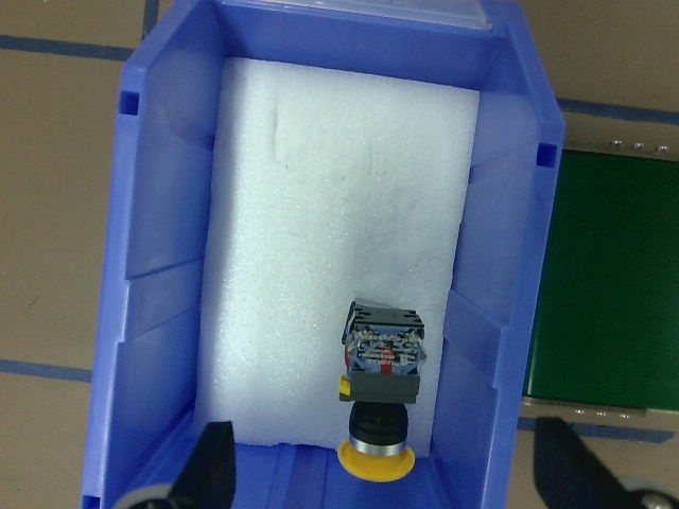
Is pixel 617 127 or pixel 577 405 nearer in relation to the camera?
pixel 577 405

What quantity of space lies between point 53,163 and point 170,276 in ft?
0.52

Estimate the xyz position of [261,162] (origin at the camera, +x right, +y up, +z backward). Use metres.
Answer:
(-0.054, 0.062, -0.328)

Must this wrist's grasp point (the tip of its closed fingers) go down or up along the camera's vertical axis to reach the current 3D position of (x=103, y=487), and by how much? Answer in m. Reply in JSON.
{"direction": "down", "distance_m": 0.053}

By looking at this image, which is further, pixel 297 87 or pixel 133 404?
pixel 297 87

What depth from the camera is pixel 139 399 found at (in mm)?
261

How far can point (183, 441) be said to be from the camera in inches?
12.86

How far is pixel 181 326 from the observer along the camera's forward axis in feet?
1.01

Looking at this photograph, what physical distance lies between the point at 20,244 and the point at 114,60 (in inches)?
5.95

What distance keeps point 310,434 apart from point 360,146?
0.20 m

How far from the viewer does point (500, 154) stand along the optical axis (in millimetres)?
272

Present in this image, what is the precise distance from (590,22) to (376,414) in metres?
0.32

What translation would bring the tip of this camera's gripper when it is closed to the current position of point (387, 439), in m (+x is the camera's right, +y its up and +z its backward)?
(0.009, -0.030, -0.076)

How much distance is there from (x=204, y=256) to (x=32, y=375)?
0.561ft

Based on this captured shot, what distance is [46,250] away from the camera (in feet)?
1.19

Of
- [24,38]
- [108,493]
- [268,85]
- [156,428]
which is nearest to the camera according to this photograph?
[108,493]

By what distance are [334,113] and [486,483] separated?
0.23m

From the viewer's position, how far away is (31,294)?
0.36m

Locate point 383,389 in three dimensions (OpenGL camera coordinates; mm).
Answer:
(19, -63, -232)

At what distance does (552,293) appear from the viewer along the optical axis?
29.3 centimetres

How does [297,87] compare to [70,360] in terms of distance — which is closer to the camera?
[297,87]

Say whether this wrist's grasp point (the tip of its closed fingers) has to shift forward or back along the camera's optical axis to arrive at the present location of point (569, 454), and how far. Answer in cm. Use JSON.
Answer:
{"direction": "back", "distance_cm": 3.7}

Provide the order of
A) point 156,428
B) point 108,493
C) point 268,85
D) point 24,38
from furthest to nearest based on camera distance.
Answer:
1. point 24,38
2. point 268,85
3. point 156,428
4. point 108,493

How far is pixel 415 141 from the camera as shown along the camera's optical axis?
1.071ft

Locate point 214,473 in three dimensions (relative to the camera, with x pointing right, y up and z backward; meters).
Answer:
(-0.032, -0.055, -0.124)

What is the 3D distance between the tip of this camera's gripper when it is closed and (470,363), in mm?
129

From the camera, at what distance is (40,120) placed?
14.02 inches
